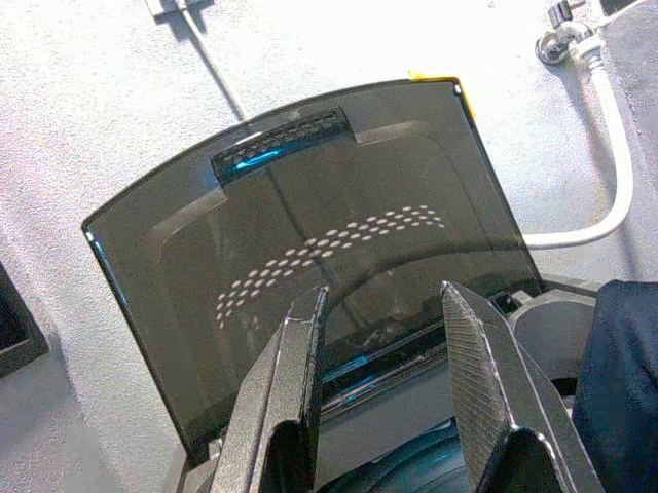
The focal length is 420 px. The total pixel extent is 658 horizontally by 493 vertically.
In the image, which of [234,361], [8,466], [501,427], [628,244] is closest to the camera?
[501,427]

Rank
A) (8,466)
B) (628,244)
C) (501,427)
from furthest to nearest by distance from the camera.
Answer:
1. (628,244)
2. (8,466)
3. (501,427)

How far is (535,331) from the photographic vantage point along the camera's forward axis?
41.3 centimetres

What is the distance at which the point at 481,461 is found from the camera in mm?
75

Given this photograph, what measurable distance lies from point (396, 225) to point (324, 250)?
83 millimetres

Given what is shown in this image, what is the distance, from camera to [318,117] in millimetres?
444

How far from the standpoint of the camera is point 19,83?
0.549 metres

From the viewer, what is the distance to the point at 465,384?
8.9 centimetres

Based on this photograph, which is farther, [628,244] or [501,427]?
[628,244]

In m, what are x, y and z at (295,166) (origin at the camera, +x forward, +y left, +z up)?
(0.438, 0.036, 0.083)

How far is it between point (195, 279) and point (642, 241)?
2.148ft

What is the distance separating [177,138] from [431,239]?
0.380m

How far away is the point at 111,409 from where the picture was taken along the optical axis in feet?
1.791

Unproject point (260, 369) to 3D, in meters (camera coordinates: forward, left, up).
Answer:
(0.079, 0.013, -0.024)

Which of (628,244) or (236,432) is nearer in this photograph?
(236,432)

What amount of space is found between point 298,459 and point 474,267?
1.358ft

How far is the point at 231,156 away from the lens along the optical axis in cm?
42.8

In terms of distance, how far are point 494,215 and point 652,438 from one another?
0.816 ft

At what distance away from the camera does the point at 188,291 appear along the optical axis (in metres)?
0.419

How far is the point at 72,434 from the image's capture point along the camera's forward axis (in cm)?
53.4

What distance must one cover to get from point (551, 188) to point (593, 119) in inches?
5.69

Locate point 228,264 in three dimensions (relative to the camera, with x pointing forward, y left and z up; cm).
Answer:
(42.5, 10.4, -2.0)

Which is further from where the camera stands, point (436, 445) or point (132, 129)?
point (132, 129)
